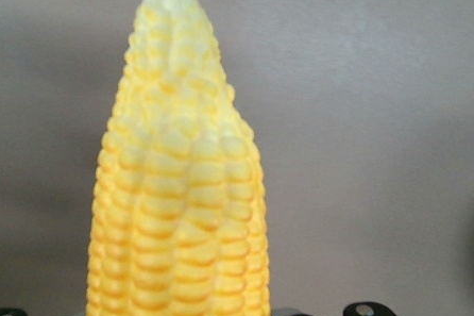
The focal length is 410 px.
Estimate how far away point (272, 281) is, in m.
0.355
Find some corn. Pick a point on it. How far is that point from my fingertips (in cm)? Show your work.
Where the fingertips would meet: at (194, 285), depth: about 16.4 cm
Corn: at (180, 309), depth: about 9.4 cm
Forward = object depth - fingertip depth = 9.4 - 16.4 = -7.0 cm
Right of the fingertips: about 0.1 cm
Down from the fingertips: about -2.0 cm
Distance = sqrt(forward^2 + right^2 + down^2) = sqrt((-7.0)^2 + 0.1^2 + (-2.0)^2) = 7.3 cm
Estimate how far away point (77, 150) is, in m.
0.329
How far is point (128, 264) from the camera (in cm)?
9.7
